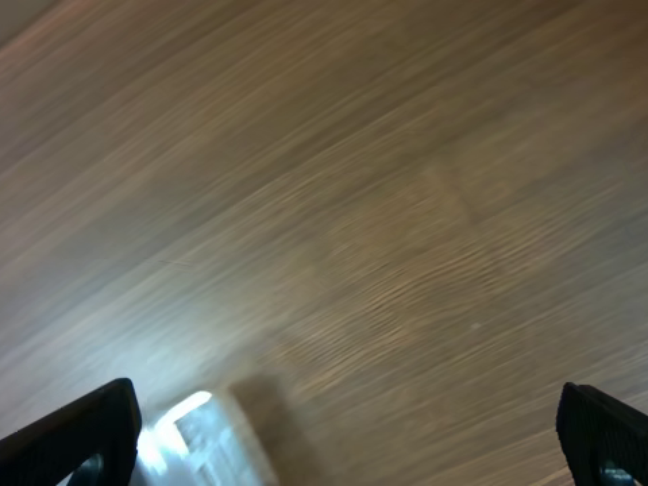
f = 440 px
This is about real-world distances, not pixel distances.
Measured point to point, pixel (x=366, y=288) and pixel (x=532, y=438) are 14.9cm apart.
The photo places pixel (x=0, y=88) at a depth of 39.9cm.
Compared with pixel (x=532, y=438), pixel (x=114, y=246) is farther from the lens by 8.3cm.
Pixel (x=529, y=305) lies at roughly 28.4cm from the camera.
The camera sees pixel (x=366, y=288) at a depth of 31.2cm.
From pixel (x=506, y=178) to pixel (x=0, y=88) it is 42.8cm.
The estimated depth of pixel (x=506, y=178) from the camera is 29.3cm.
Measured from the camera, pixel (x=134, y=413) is 9.7cm away.
